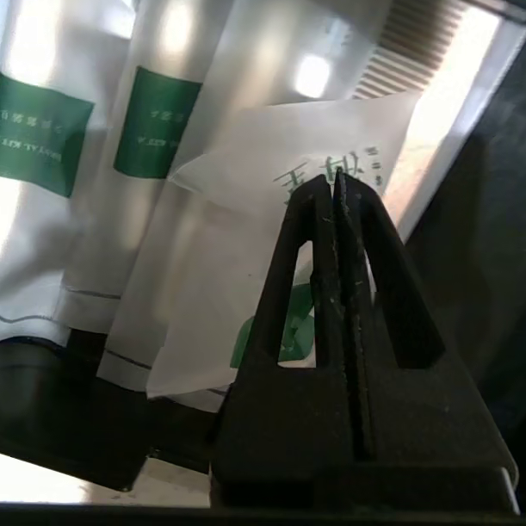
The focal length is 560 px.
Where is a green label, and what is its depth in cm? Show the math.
Position in the image: (34, 133)
Edge pixels: (20, 179), (48, 88)
Size in pixels = √((48 - 20)² + (179 - 88)²) = 95 px
True size ≈ 2.7 cm
Depth = focal length · true size / size in pixels = 560 · 2.7 / 95 = 15.9 cm
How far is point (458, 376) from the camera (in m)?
0.083
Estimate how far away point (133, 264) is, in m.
0.167
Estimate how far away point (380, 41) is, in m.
0.143
